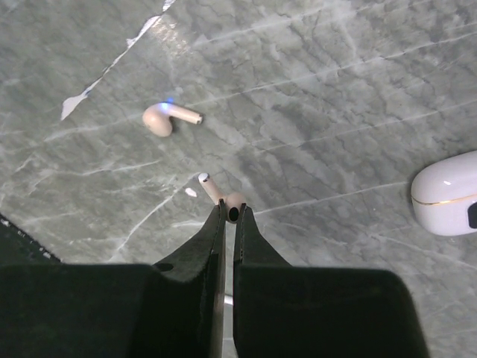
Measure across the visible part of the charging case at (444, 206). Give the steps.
Actual size ≈ 4.2 cm
Edge pixels: (444, 160), (444, 235)
Apparent size = 235 − 160 = 75 px
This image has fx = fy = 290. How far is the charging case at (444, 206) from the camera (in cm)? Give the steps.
Depth = focal length × actual size ÷ apparent size = 290 × 4.2 ÷ 75 = 16.2 cm
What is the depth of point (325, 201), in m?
0.184
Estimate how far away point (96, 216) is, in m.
0.209
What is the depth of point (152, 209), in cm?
20.1
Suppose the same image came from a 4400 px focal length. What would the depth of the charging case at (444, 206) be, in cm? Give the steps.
Depth = focal length × actual size ÷ apparent size = 4400 × 4.2 ÷ 75 = 246.4 cm
